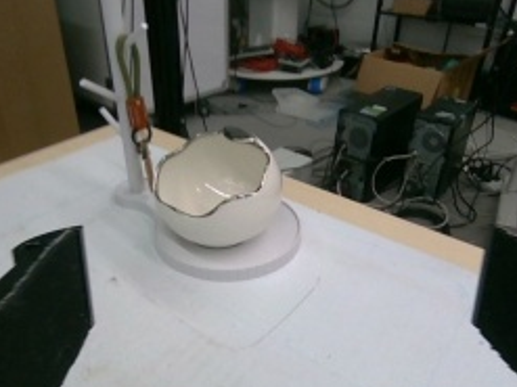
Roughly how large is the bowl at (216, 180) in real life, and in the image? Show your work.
Actual span ≈ 13.0 cm
Edge pixels: (153, 189), (279, 189)
Apparent span = 279 - 153 = 126 px
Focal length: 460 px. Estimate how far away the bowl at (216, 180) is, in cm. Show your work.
Depth = focal length * actual span / apparent span = 460 * 13.0 / 126 = 47.5 cm
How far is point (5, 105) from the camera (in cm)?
187.6
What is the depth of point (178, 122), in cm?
162.7
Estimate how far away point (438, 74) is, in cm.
235.7
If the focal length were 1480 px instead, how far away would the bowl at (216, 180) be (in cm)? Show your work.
Depth = focal length * actual span / apparent span = 1480 * 13.0 / 126 = 152.7 cm
